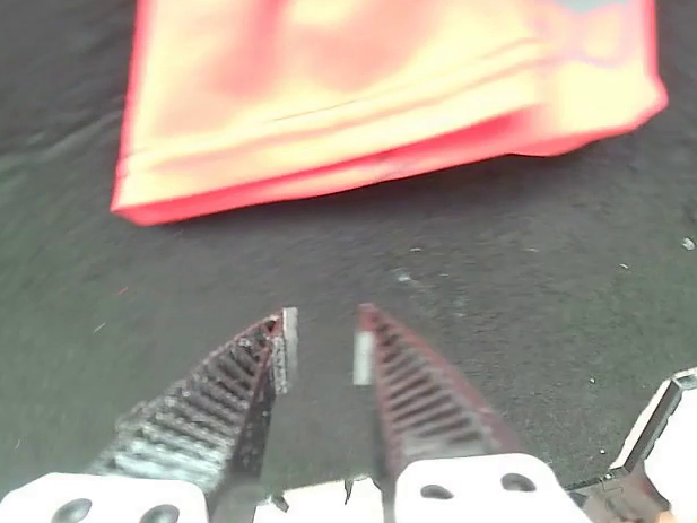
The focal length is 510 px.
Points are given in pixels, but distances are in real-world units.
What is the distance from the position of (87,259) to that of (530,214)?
0.201m

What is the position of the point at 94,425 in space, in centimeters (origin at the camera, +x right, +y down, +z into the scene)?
(-13.2, 8.5, 26.6)

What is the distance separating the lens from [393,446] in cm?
8.6

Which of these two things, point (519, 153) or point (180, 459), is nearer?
point (180, 459)

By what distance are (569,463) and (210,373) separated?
193 mm

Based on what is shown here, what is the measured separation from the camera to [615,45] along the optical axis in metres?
0.190

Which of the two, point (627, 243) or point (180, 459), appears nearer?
point (180, 459)

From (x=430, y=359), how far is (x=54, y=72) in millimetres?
200

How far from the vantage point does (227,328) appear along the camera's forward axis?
0.789 feet

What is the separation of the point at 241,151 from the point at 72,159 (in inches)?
3.28

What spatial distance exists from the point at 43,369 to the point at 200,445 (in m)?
0.221

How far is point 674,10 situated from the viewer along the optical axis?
0.187 meters

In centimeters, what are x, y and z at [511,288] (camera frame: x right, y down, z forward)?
(6.8, 1.1, 21.6)

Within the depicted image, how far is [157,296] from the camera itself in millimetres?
243

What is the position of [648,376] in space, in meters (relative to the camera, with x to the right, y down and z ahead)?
(0.128, 0.049, 0.222)

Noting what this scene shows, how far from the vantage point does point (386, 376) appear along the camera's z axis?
10.5 centimetres

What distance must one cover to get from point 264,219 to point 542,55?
0.413 ft

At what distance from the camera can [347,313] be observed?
8.92 inches

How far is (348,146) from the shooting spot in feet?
0.649

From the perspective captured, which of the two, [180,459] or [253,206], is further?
[253,206]

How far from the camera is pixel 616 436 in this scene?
23.0 centimetres
